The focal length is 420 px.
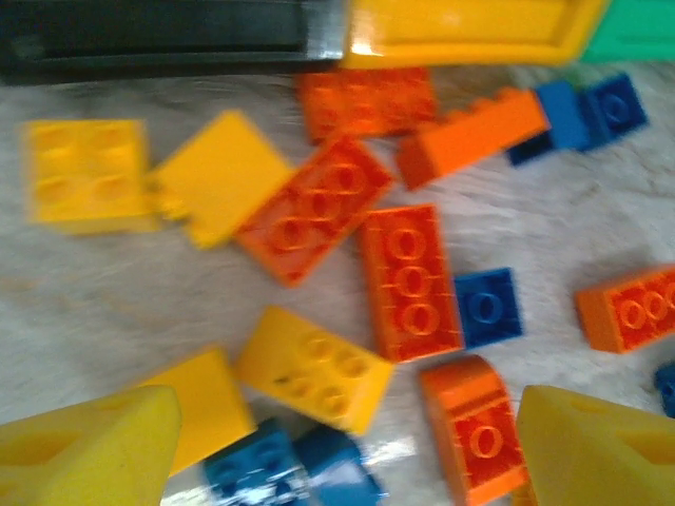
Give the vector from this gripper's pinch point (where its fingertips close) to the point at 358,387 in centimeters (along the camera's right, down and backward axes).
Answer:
(0.5, 1.8, -7.1)

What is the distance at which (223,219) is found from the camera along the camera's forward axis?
145mm

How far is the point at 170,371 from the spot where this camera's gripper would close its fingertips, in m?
0.073

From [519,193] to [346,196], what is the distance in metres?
0.105

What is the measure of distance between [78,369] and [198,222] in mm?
75

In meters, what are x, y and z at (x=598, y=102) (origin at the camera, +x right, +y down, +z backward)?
(0.134, -0.079, -0.214)

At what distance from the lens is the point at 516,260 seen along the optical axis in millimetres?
214

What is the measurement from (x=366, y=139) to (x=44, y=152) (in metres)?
0.126

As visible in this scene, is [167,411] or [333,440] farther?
[333,440]

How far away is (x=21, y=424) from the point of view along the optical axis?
7.1cm

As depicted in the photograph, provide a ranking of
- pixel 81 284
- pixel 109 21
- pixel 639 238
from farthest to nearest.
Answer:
pixel 639 238 > pixel 81 284 > pixel 109 21

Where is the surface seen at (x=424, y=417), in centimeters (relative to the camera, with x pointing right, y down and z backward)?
(3.8, 7.7, -19.2)

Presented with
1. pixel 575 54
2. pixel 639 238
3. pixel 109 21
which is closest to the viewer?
pixel 109 21

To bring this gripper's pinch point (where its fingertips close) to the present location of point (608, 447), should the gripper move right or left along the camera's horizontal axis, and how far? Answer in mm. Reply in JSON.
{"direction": "right", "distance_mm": 40}

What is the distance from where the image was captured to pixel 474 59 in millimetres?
183

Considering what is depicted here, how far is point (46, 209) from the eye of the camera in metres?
0.124

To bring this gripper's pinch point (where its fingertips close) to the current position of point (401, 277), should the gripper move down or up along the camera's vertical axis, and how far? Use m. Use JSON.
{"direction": "up", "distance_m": 0.025}

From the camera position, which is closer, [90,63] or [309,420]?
[90,63]

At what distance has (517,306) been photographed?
0.184 m

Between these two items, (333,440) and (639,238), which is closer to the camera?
(333,440)

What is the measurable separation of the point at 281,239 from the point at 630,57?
0.661 ft

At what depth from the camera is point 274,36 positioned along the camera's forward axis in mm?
152

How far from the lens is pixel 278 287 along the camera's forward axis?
0.586ft

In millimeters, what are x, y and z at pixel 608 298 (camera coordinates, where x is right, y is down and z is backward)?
(131, 22, -202)

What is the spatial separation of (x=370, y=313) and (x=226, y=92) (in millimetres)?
117

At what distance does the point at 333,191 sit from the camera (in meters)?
0.167

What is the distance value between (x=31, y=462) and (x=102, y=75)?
13.0 centimetres
